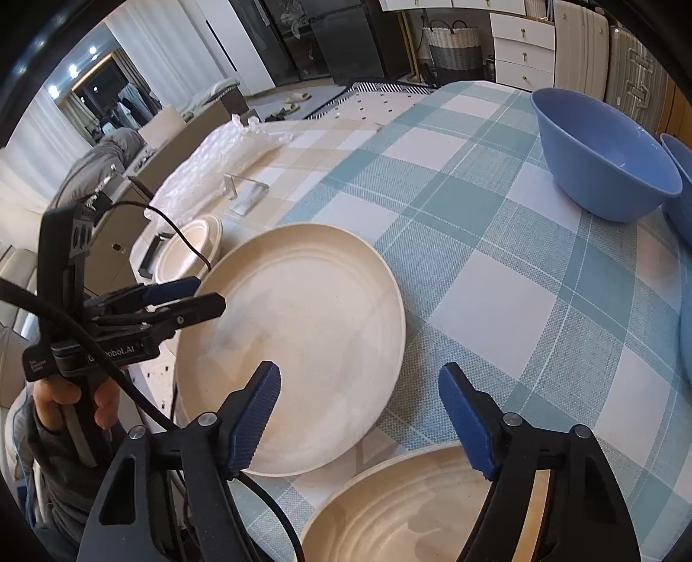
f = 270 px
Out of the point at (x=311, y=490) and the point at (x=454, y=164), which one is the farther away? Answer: The point at (x=454, y=164)
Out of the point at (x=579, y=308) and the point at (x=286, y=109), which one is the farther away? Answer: The point at (x=286, y=109)
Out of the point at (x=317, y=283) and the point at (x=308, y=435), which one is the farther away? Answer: The point at (x=317, y=283)
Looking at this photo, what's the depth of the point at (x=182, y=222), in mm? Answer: 541 mm
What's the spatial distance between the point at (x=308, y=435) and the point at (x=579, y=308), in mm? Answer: 221 mm
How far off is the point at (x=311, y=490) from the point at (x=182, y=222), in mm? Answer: 655 mm
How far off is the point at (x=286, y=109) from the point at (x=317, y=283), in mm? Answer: 2440 mm
